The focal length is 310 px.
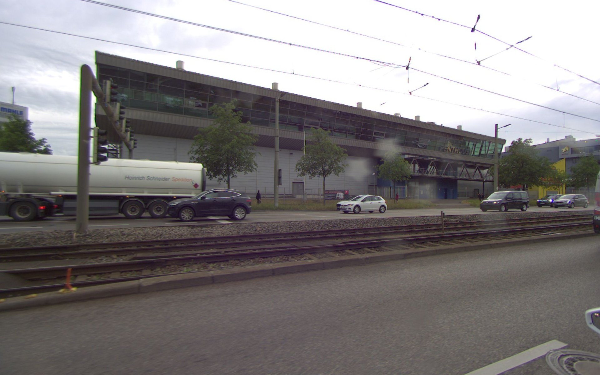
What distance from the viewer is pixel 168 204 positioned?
721 inches

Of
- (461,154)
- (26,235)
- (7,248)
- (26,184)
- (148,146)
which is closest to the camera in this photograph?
(7,248)

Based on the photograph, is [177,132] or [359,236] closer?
[359,236]

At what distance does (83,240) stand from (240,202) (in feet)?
25.8

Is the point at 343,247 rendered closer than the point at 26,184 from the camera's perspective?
Yes

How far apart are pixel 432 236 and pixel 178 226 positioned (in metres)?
9.31

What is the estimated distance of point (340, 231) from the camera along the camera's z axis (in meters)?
12.7

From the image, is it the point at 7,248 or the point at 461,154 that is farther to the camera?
the point at 461,154

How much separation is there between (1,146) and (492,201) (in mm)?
46614

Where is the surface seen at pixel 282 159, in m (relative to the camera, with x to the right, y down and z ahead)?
(-3.30, -4.92, 51.52)

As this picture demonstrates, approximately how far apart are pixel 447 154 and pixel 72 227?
236 feet

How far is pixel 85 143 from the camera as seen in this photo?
397 inches

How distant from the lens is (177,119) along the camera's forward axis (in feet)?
127

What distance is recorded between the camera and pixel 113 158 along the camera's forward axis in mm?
17471

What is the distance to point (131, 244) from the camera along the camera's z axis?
939 centimetres

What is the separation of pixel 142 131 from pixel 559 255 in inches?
1702

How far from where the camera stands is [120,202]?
56.4 feet

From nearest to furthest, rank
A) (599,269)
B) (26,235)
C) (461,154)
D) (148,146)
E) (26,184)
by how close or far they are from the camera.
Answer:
(599,269)
(26,235)
(26,184)
(148,146)
(461,154)

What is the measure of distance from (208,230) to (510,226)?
516 inches

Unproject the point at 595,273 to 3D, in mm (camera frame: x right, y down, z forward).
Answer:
(5397, 1483, 5659)

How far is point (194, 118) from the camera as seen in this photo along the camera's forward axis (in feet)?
130

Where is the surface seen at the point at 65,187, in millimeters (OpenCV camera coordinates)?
(-12621, -100, 16372)

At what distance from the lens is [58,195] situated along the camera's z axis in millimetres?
16485
